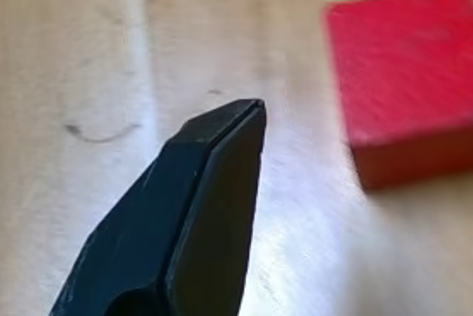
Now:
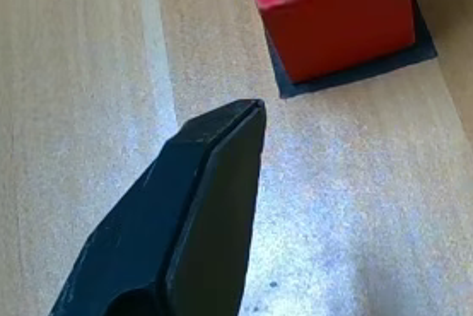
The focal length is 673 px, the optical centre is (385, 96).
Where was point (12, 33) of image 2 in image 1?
out of view
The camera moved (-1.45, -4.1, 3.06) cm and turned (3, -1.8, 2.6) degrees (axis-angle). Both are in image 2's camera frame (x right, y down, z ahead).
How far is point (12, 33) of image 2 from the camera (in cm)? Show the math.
In image 1: out of view, so can't triangulate
Estimated depth ≈ 21.9 cm
